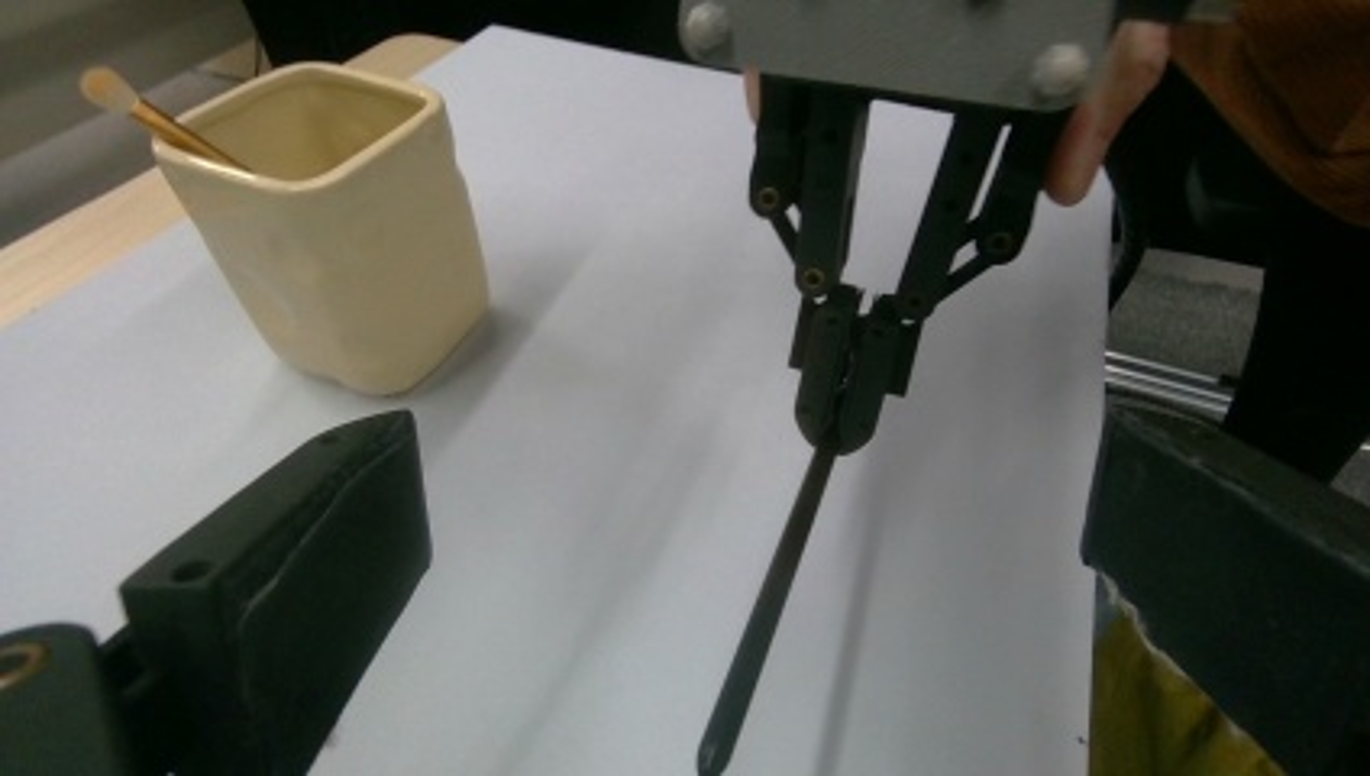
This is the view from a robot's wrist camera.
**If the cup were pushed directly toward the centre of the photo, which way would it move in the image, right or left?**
right

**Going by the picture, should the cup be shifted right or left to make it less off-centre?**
right

